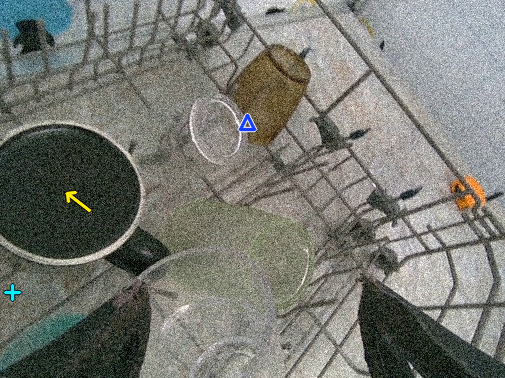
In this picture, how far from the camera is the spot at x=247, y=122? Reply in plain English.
Somewhere near 30.2 cm.

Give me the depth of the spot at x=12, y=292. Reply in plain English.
Roughly 24.7 cm from the viewpoint.

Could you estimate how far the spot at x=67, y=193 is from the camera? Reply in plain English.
16.4 cm from the camera.

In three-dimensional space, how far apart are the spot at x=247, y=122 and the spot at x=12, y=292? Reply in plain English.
Straight line: 24.8 cm.

